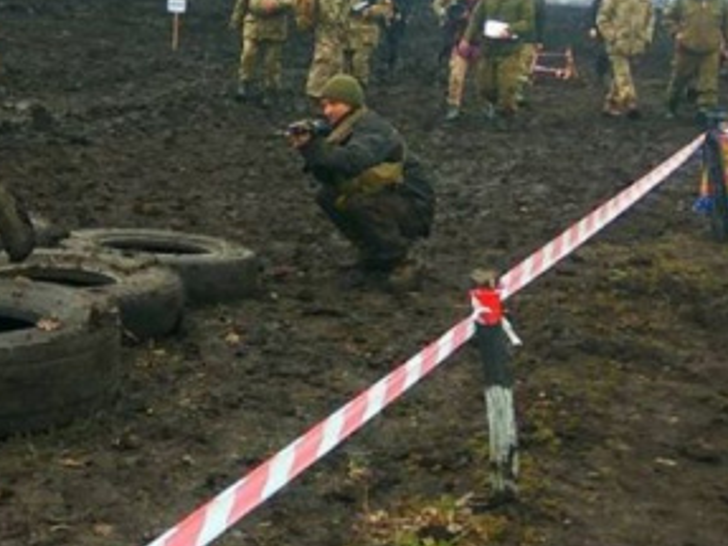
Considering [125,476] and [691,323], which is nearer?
[125,476]

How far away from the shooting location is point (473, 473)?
16.3 ft

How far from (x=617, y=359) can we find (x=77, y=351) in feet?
9.47

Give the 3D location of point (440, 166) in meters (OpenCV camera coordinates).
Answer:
(0.76, -1.10, 13.96)

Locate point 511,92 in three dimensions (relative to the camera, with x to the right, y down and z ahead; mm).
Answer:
(1931, -2410, 18234)

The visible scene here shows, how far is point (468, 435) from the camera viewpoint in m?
5.46

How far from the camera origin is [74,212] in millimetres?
10027

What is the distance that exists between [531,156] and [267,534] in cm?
1097

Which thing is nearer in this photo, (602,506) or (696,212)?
(602,506)

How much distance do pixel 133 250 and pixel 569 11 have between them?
121ft

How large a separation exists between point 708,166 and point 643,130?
7763 mm

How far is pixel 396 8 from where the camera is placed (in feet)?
80.8

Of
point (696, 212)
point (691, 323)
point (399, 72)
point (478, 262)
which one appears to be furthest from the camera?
point (399, 72)

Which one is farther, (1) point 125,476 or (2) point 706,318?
(2) point 706,318

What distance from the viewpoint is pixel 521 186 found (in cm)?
1264

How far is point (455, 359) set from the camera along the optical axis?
657 centimetres

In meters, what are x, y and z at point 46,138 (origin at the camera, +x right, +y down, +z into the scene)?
(-3.33, -1.41, 13.79)

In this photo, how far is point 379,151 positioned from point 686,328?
1950mm

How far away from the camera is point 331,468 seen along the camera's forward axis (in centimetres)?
497

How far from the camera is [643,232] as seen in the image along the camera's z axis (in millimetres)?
10588

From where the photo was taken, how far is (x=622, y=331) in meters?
7.52

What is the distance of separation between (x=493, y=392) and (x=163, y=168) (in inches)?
332

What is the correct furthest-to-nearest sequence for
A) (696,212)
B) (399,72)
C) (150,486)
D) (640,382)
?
(399,72), (696,212), (640,382), (150,486)
